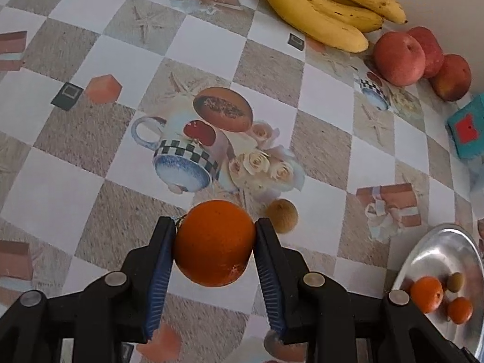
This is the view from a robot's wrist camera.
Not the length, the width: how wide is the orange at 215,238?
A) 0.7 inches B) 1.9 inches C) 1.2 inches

C

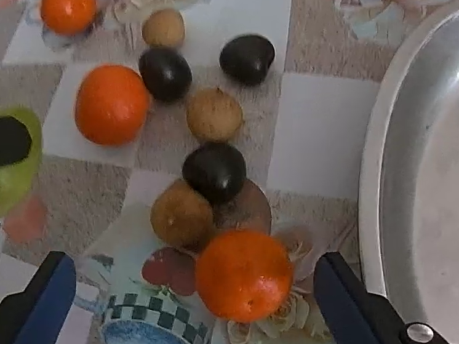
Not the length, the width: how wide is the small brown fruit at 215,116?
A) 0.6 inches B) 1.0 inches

B

